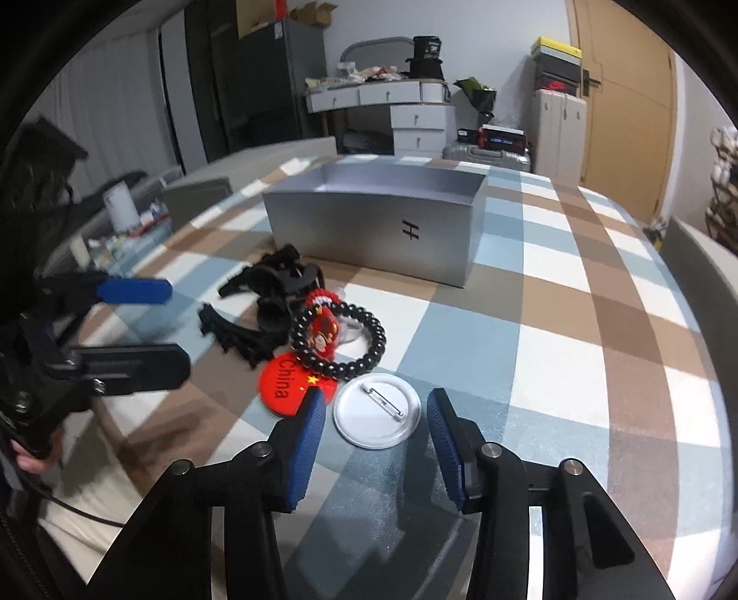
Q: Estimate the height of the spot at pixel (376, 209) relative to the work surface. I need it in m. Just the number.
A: 0.05
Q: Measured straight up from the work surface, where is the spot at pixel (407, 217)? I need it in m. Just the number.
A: 0.05
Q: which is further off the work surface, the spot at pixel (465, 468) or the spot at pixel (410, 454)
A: spot at pixel (465, 468)
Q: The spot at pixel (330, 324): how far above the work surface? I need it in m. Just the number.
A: 0.02
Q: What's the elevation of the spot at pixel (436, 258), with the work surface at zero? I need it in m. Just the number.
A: 0.02
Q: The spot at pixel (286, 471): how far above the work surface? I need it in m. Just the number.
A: 0.05
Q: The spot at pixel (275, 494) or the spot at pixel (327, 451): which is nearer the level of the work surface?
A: spot at pixel (327, 451)
